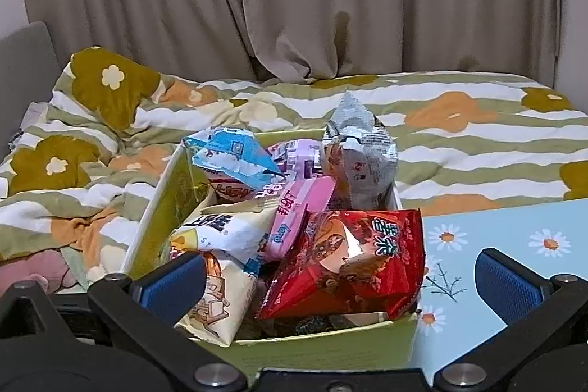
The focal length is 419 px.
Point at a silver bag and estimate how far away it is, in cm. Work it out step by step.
Location: (362, 155)
Opposite edges: (321, 151), (396, 150)
Size in pixels = sqrt((396 - 321)^2 + (151 - 150)^2) = 75 px
Actual size: about 7.4 cm
Depth = focal length * actual size / size in pixels = 419 * 7.4 / 75 = 41.3 cm
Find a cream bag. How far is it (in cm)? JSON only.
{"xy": [219, 263], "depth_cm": 28.1}
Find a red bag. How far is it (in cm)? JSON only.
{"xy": [353, 263], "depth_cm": 27.9}
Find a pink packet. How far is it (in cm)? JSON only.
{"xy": [298, 213], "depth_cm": 37.1}
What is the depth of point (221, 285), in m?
0.270
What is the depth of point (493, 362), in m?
0.065
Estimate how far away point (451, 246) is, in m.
0.514
